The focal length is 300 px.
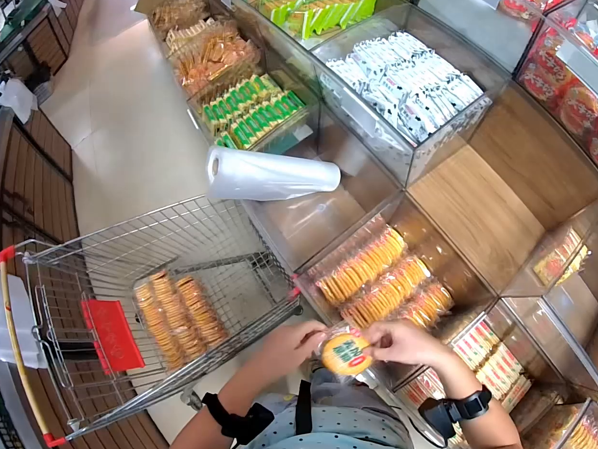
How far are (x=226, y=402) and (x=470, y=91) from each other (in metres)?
0.696

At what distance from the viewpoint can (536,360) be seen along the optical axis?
503mm

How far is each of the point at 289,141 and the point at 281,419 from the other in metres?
0.658

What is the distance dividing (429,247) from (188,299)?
0.726m

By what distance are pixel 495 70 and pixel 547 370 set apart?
2.429ft

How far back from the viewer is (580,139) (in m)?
0.345

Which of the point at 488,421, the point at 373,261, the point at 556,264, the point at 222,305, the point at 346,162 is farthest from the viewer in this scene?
the point at 222,305

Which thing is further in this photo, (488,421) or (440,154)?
(440,154)

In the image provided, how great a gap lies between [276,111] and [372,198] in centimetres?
36.1

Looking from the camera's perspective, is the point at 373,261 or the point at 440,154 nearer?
the point at 440,154

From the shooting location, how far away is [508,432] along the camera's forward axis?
0.247 metres

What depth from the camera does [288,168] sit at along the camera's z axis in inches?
26.71

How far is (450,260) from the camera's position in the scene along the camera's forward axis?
0.674 m

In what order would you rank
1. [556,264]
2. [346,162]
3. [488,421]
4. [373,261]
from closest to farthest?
[488,421], [556,264], [373,261], [346,162]

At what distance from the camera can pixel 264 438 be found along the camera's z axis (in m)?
0.365

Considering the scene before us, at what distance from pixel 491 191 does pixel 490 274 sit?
0.672 feet

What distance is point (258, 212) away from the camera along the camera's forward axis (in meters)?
0.776

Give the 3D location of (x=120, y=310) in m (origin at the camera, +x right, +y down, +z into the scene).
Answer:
(-0.568, 0.268, 0.769)

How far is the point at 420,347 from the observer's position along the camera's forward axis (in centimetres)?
33.5

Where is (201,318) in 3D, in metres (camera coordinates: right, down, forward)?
(-0.308, 0.285, 0.847)

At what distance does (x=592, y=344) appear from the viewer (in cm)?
39.1

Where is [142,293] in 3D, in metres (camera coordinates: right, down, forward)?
(-0.548, 0.241, 0.901)

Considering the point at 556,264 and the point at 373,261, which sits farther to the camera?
the point at 373,261
